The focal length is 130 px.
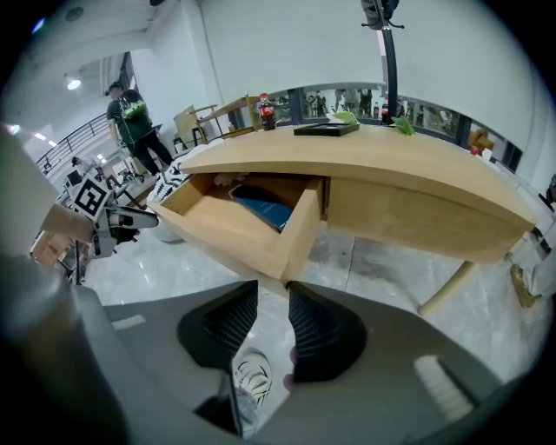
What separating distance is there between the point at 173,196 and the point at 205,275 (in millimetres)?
409

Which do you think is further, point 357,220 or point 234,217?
point 234,217

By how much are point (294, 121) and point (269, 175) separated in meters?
1.173

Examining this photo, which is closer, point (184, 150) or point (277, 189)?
point (277, 189)

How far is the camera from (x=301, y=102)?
1.020m

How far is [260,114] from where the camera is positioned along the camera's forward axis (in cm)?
45.6

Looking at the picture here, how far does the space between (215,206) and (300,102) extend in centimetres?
135.4

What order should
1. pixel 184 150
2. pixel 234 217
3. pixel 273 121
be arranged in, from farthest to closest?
pixel 184 150 → pixel 273 121 → pixel 234 217

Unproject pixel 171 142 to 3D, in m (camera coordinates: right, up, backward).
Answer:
(-1.907, 1.352, -1.864)

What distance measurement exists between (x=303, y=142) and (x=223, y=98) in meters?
1.757

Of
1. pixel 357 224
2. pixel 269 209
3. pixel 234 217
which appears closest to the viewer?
pixel 357 224

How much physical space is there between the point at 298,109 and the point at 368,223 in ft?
4.531

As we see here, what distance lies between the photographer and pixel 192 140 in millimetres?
1357

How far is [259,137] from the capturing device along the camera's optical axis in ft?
1.147

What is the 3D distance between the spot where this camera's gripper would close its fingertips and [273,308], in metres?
0.367

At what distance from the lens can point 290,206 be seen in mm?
214

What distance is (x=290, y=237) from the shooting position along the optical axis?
124 mm

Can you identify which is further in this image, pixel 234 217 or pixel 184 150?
pixel 184 150

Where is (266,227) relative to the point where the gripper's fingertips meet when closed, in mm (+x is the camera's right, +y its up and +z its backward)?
(-7, 35, -102)

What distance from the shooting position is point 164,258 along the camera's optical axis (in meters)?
0.638

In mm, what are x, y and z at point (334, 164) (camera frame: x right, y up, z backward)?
(56, 49, -114)

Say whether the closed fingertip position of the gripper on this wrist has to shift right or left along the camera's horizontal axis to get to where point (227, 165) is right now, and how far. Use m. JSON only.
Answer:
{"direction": "left", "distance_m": 0.064}

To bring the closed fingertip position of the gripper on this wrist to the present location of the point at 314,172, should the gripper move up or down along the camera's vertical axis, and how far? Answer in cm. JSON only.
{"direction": "up", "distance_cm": 9.8}

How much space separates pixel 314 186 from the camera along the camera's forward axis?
15.8 cm

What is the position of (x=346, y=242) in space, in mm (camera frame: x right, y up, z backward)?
(306, -111, -517)

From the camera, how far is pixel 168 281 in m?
0.524

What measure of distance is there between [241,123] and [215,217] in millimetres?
1837
